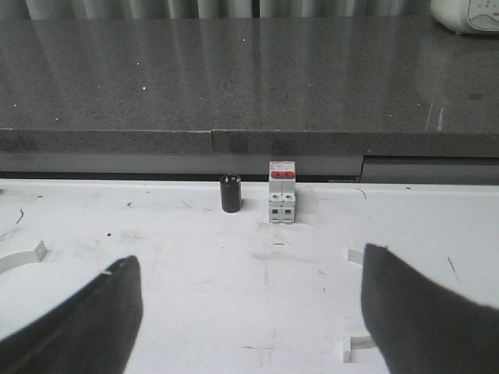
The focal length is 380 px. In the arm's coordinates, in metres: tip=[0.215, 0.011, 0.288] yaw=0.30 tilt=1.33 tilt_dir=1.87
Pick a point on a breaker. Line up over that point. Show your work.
Breaker: pixel (281, 171)
Going straight down, the gripper lands: below the image
Gap right in the image ≈ 0.034 m
Gap up in the image ≈ 0.349 m
Image right, in the arm's axes = (cos(yaw), sin(yaw)) = (cos(0.30), sin(0.30)) = (0.955, 0.296)
Image up, in the arm's axes = (-sin(yaw), cos(yaw)) = (-0.296, 0.955)
Move = gap right × image right + gap up × image up = 0.034 × (0.955, 0.296) + 0.349 × (-0.296, 0.955) = (-0.071, 0.343) m
Goal = tip + move = (0.215, 0.011) + (-0.071, 0.343) = (0.144, 0.354) m
Length of the move = √((-0.071)² + 0.343²) = 0.350 m
Lined up to begin with (within 0.02 m)? 0.350 ≥ 0.02, so no
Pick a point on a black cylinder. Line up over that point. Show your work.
Black cylinder: pixel (229, 181)
Going straight down, the gripper lands: below the image
Gap right in the image ≈ -0.038 m
Gap up in the image ≈ 0.357 m
Image right, in the arm's axes = (cos(yaw), sin(yaw)) = (cos(0.30), sin(0.30)) = (0.955, 0.296)
Image up, in the arm's axes = (-sin(yaw), cos(yaw)) = (-0.296, 0.955)
Move = gap right × image right + gap up × image up = -0.038 × (0.955, 0.296) + 0.357 × (-0.296, 0.955) = (-0.142, 0.330) m
Goal = tip + move = (0.215, 0.011) + (-0.142, 0.330) = (0.073, 0.341) m
Length of the move = √((-0.142)² + 0.330²) = 0.359 m
Lined up to begin with (within 0.02 m)? 0.359 ≥ 0.02, so no
